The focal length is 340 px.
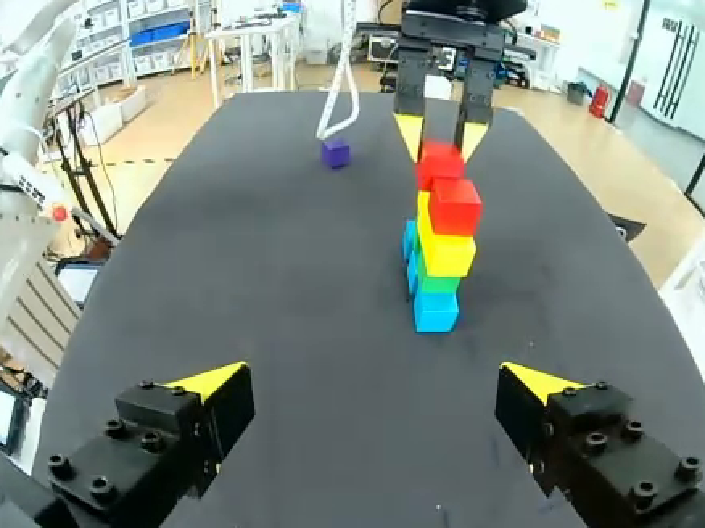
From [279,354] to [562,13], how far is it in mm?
5128

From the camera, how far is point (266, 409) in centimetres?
23.0

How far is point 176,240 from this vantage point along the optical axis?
0.35 metres

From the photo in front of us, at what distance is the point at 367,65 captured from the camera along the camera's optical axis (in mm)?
3482

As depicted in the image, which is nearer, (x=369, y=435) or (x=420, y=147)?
(x=369, y=435)

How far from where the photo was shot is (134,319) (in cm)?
27.5

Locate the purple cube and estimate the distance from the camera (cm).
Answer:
(333,153), 44.3 cm

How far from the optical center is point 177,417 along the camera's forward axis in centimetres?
6.3

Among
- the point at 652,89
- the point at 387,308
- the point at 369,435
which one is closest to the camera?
the point at 369,435

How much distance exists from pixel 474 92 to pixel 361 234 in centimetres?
19.4

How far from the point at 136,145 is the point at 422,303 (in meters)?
2.66

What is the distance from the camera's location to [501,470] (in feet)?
0.64

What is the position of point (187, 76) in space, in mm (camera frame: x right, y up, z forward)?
(-2044, 2194, 3287)

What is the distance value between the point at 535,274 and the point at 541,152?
1.152 feet

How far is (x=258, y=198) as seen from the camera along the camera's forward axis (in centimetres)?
40.3

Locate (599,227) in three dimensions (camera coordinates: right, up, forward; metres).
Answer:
(0.356, 0.050, 0.397)

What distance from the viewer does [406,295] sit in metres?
0.31
